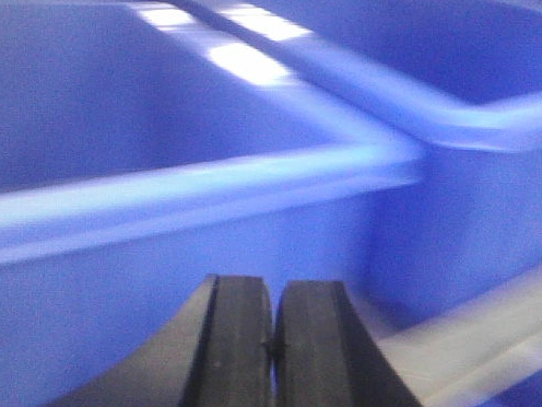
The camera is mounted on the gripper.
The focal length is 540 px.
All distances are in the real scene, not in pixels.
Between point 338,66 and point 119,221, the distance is 214 millimeters.
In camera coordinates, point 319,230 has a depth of 311 millimeters.
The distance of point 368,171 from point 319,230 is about 44 millimeters.
